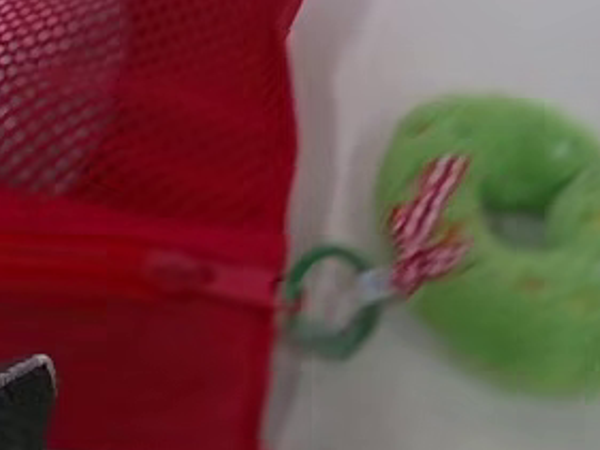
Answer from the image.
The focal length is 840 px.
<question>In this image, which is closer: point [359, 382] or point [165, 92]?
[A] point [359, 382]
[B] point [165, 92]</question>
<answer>A</answer>
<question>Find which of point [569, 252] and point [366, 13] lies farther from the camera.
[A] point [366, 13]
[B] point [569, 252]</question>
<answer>A</answer>
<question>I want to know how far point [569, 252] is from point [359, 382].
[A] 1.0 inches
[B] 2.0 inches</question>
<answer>B</answer>
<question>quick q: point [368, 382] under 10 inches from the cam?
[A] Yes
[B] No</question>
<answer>A</answer>
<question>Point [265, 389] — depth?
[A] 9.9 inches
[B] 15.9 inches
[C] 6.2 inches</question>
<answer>C</answer>
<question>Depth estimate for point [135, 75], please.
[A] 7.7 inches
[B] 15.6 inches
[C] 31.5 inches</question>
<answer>A</answer>
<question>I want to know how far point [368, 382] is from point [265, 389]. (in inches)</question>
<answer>0.9 inches</answer>
